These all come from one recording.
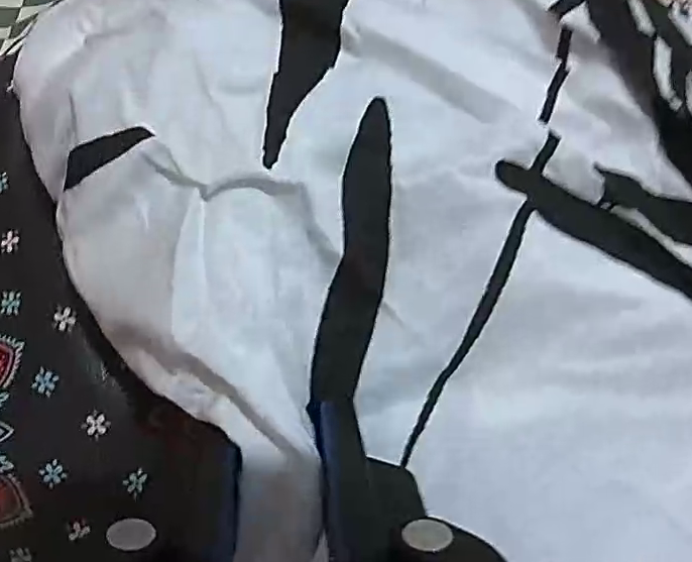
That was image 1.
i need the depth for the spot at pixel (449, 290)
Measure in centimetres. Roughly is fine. Approximately 13 centimeters
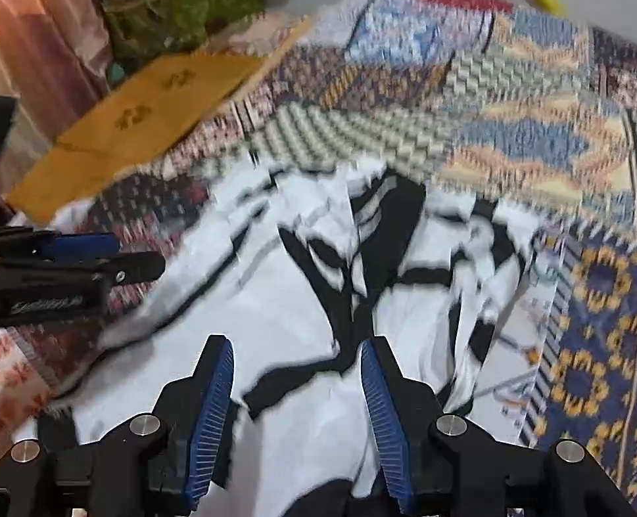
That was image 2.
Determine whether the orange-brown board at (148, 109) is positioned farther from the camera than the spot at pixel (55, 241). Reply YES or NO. YES
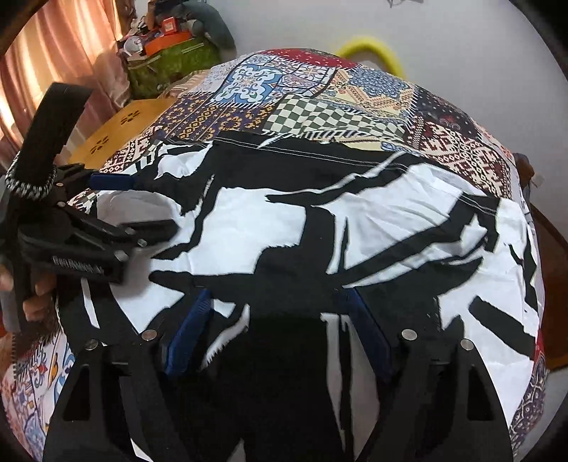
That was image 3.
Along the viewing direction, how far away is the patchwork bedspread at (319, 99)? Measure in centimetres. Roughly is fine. Approximately 32 centimeters
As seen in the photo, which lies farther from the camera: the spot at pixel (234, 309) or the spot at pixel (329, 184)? The spot at pixel (329, 184)
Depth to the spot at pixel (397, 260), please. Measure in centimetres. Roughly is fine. Approximately 11 centimeters
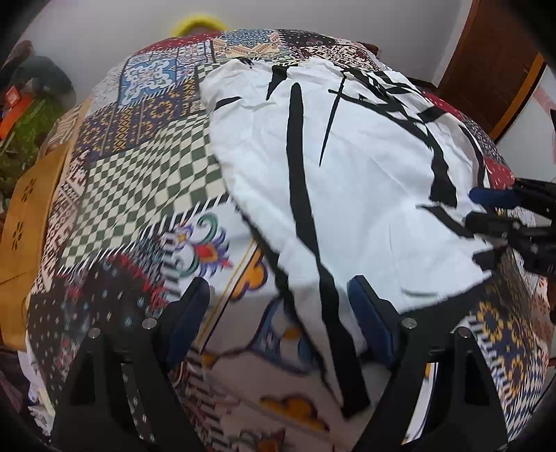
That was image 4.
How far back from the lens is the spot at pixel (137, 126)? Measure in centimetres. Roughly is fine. Approximately 28 centimeters
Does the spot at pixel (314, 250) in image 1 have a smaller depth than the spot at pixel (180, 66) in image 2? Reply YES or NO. YES
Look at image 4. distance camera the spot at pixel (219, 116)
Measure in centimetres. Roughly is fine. Approximately 17 centimeters
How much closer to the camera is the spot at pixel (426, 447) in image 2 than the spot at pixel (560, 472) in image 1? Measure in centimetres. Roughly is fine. 4 centimeters
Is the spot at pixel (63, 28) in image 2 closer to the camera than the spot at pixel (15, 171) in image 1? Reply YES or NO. NO
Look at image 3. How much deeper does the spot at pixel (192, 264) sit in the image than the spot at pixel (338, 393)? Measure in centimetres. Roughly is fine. Approximately 5 centimeters
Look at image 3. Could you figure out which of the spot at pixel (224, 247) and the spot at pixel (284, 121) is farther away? The spot at pixel (284, 121)
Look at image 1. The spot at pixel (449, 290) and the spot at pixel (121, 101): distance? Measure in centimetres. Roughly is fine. Approximately 8 centimeters
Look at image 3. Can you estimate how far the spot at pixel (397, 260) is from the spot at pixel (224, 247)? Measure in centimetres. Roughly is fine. Approximately 10 centimeters
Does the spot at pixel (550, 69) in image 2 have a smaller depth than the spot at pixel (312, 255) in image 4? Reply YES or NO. NO
